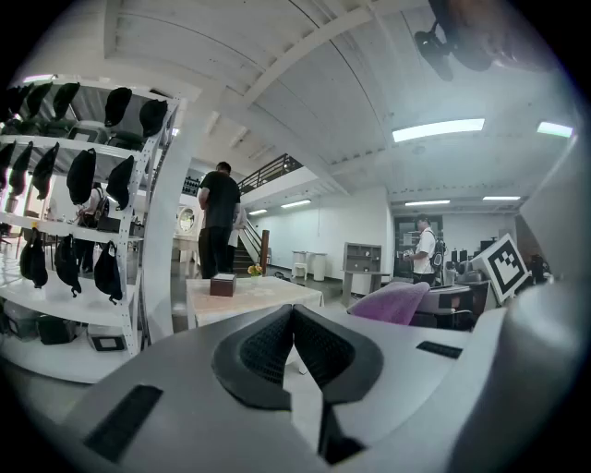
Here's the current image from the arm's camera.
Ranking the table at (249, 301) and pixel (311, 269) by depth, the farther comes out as pixel (311, 269).
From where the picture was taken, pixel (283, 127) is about 6 ft away.
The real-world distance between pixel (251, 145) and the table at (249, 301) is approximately 25 ft.
